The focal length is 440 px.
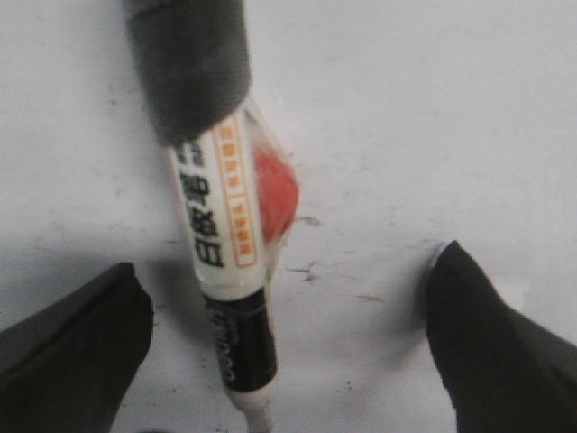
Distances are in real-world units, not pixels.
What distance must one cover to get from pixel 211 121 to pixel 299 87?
3.2 centimetres

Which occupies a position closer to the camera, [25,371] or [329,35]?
[25,371]

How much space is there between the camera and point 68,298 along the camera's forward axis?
85 mm

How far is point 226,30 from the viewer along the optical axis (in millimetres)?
74

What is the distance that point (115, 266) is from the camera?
0.100 meters

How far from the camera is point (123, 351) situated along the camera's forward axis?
3.78 inches

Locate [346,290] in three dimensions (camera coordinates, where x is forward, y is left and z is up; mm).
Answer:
(122, -16, -26)

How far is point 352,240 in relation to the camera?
0.116 metres

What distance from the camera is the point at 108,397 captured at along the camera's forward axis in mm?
90

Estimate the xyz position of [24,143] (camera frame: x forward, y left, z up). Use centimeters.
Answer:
(10.3, 6.1, 1.2)

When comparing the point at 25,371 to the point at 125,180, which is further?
the point at 125,180

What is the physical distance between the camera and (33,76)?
0.096 metres

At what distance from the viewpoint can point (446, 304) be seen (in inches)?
4.00

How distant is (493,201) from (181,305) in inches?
3.43

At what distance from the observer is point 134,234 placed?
4.44 inches

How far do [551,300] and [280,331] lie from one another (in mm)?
78

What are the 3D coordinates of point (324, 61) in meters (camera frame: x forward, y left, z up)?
(0.099, -0.008, 0.030)

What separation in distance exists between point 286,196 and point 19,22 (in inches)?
2.60

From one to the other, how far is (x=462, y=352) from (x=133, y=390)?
97 mm

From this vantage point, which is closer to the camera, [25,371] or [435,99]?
[25,371]

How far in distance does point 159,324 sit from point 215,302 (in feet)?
0.129
